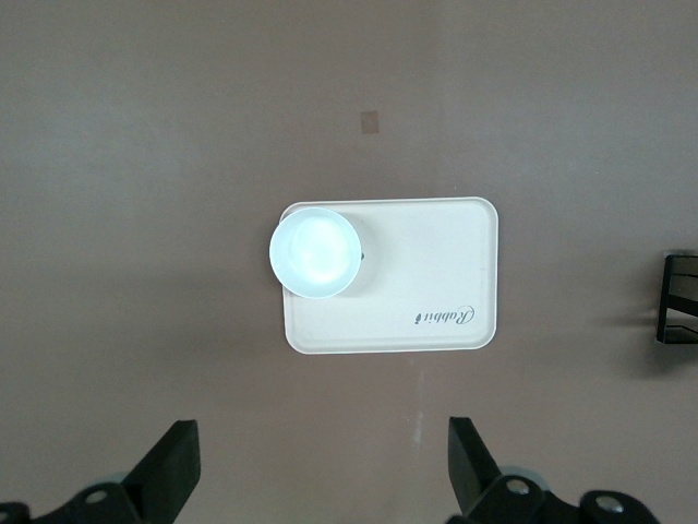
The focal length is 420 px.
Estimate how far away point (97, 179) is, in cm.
58.6
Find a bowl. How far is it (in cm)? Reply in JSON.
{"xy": [314, 252], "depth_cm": 58.2}
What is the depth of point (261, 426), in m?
0.639
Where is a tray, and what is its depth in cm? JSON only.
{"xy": [436, 262], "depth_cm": 60.4}
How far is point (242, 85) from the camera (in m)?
0.569
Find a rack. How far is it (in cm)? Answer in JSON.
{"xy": [678, 312], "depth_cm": 61.1}
